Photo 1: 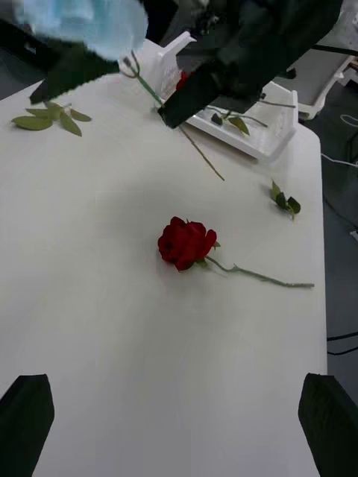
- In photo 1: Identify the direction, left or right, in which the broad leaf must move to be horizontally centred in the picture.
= right
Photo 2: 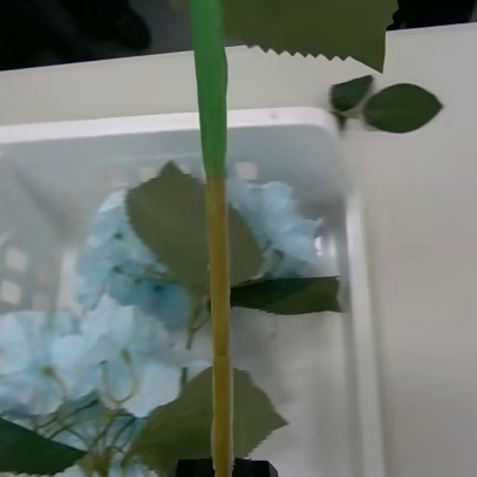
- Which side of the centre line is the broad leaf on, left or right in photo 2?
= right
